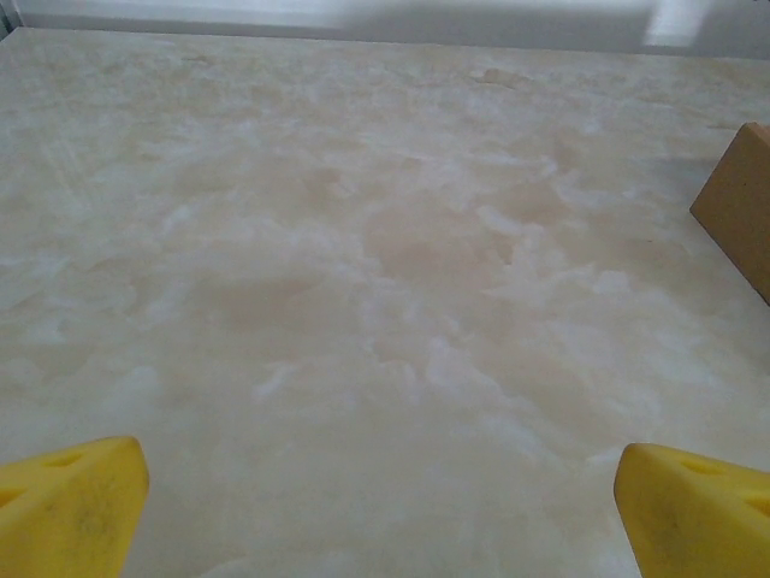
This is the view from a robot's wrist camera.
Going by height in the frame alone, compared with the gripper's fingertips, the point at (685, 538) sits lower.
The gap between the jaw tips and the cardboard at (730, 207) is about 0.228 meters.
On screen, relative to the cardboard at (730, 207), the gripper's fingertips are lower.
